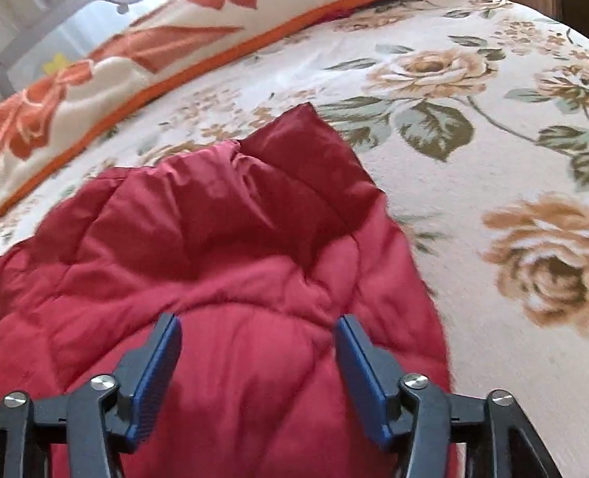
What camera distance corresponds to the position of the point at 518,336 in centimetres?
15.0

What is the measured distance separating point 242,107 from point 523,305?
38.9 cm

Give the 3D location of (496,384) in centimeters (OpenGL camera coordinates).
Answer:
(11.5, -8.0, -13.9)

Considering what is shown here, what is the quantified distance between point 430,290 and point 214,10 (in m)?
0.69

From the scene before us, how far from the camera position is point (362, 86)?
0.35 meters

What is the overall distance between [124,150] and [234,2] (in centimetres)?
40.7

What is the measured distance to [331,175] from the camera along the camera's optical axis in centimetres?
17.0

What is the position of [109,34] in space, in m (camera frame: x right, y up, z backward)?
(-0.718, 0.841, -0.942)

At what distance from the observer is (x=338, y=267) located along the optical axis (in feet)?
0.47

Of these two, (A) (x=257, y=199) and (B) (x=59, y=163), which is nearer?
(A) (x=257, y=199)

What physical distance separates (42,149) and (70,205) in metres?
0.61

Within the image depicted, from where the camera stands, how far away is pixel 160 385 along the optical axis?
0.278 ft

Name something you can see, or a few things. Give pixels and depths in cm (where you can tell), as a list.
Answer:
- bedspread [533, 141]
- blanket [156, 37]: 55.6 cm

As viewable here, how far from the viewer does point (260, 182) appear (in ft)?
0.56

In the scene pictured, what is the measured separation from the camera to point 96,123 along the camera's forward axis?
1.822 feet

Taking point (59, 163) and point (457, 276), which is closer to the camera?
point (457, 276)

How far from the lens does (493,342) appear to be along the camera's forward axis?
0.15 meters

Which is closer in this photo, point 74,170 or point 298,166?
point 298,166
